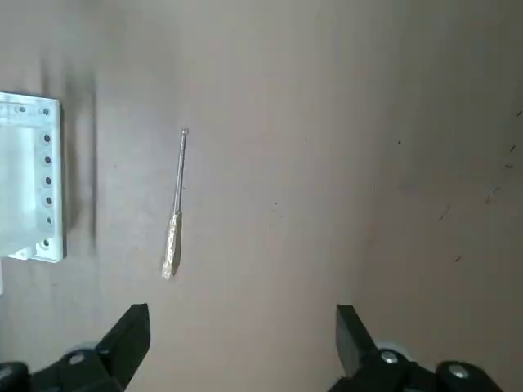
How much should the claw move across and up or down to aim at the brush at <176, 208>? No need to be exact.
left: 0.10 m, up: 0.01 m

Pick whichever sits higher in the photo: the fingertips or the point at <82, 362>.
the fingertips

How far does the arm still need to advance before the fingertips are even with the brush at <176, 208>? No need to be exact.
0.25 m

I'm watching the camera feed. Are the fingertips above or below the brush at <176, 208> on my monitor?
below

